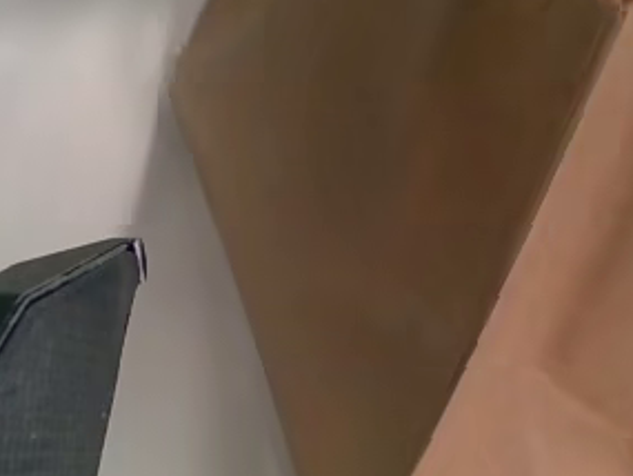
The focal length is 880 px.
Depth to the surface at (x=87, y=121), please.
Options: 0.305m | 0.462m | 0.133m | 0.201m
0.305m

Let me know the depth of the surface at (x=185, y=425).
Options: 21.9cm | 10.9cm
21.9cm

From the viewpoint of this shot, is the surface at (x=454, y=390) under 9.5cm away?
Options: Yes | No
No

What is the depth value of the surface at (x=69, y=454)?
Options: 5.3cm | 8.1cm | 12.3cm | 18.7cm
8.1cm

